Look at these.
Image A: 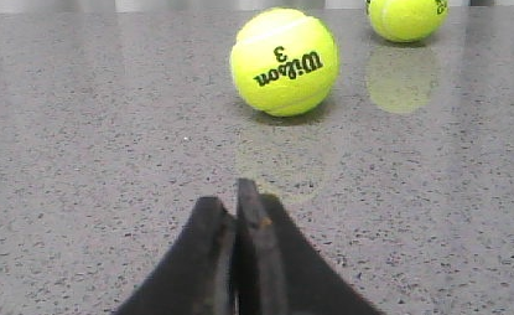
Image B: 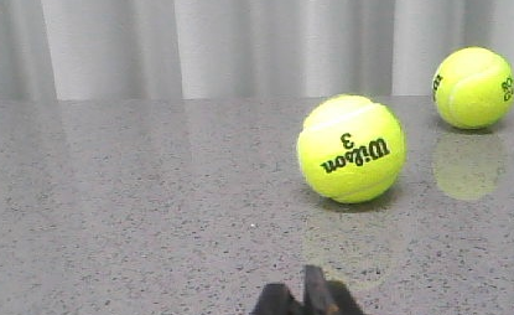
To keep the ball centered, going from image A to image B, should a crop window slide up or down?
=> Down.
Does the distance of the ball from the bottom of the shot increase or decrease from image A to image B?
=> Decrease.
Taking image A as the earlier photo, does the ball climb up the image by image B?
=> No.
